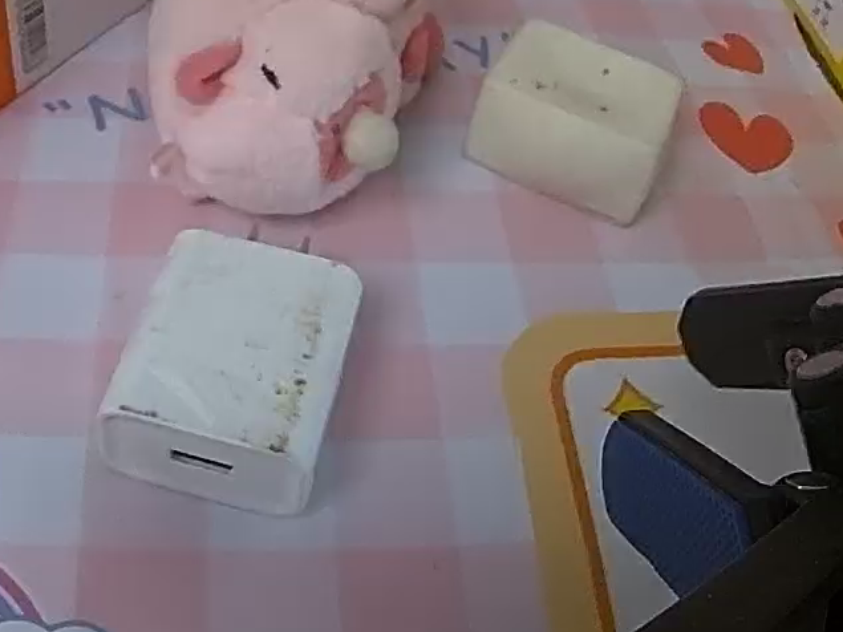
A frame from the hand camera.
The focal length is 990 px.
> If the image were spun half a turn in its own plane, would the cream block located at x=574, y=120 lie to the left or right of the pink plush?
Left.
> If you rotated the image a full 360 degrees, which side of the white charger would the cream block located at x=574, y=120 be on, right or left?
Right.
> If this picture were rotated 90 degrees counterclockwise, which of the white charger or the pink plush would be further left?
The pink plush.
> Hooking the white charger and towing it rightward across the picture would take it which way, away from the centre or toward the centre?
Toward the centre.
